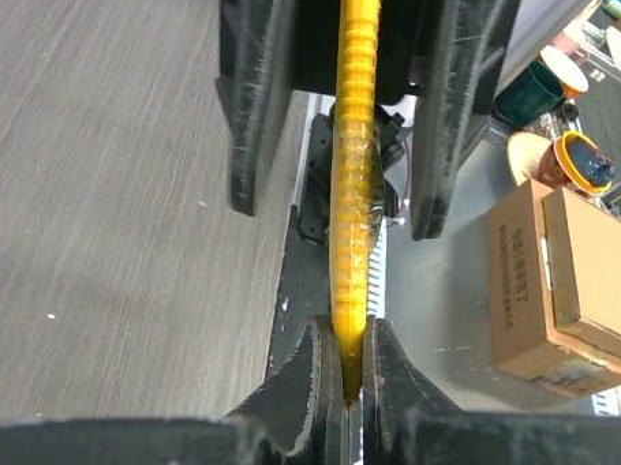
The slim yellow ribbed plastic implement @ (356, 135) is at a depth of 13.3 cm.
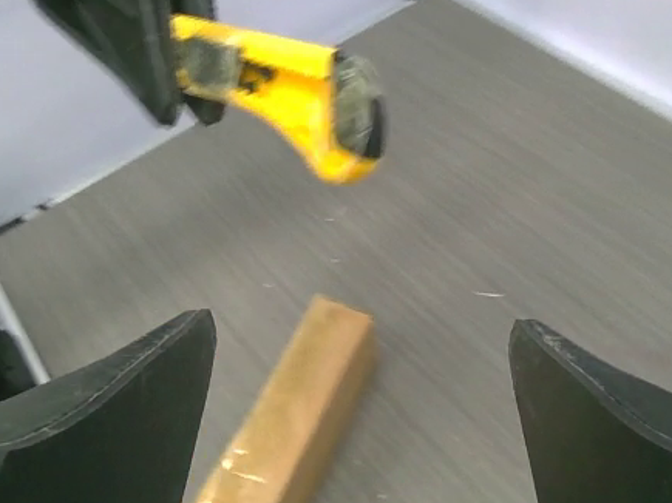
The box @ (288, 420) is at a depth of 42.6 cm.
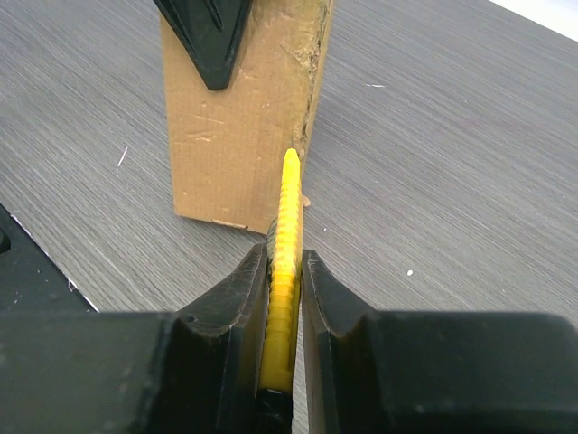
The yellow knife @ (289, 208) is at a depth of 14.1 cm.
